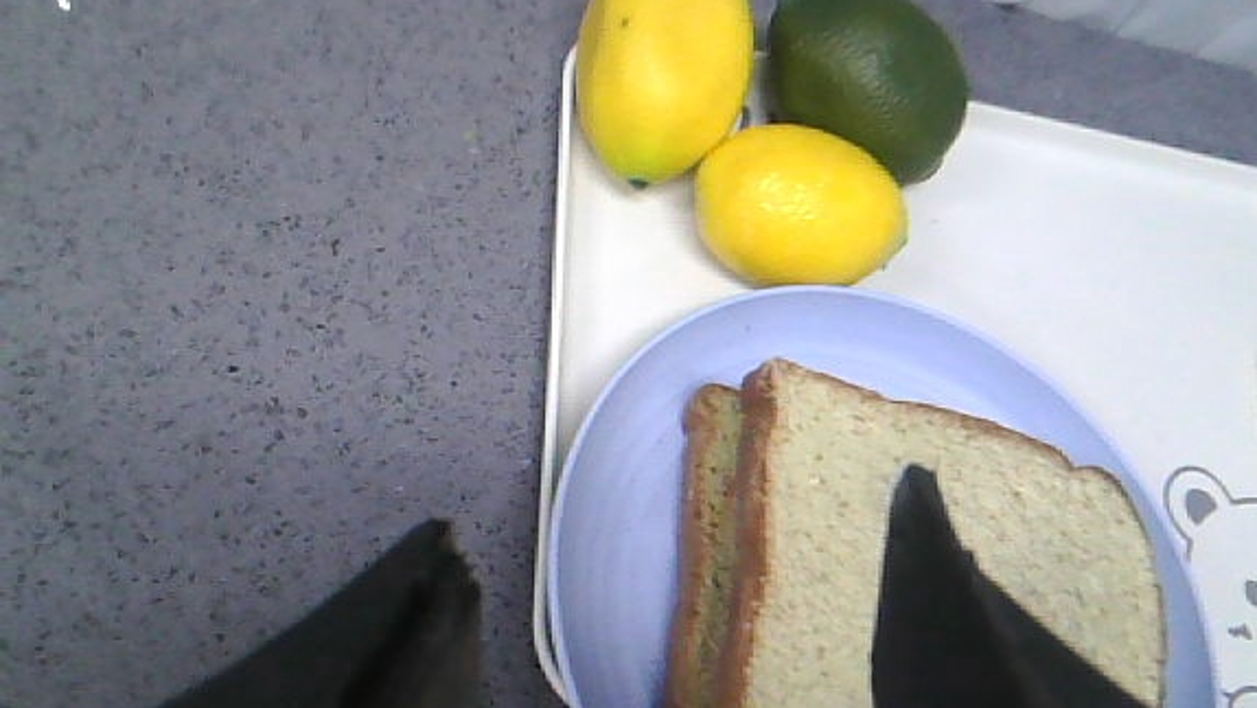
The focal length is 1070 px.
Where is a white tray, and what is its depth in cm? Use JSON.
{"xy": [1096, 259], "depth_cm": 47.9}
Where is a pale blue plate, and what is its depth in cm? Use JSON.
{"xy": [638, 612], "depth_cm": 32.5}
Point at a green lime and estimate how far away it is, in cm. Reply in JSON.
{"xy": [870, 71], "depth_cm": 36.9}
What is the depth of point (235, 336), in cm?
32.9
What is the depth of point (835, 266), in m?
0.369
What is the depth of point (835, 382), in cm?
31.6
